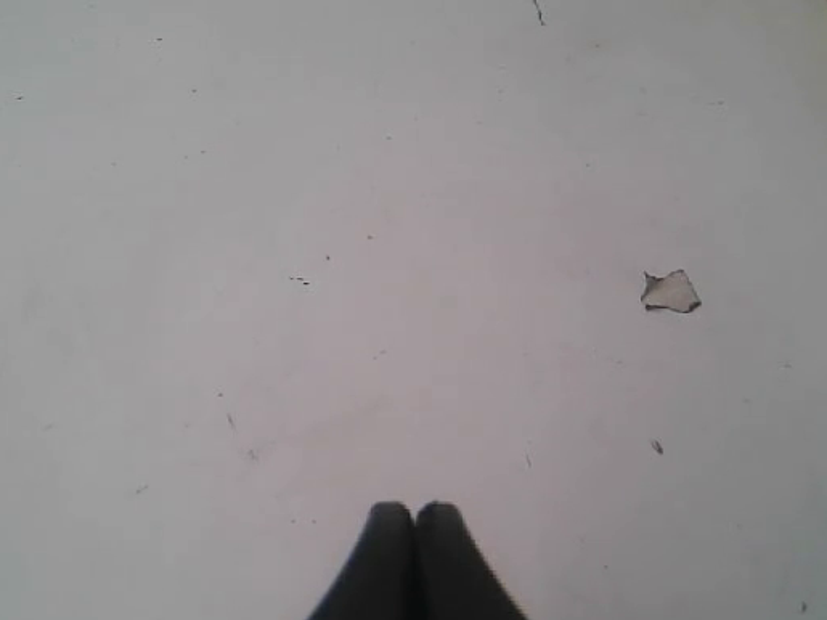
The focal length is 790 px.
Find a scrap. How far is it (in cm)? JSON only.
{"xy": [670, 293], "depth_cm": 29.3}
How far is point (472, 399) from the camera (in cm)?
26.7
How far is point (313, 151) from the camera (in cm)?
36.4
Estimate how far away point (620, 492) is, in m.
0.241
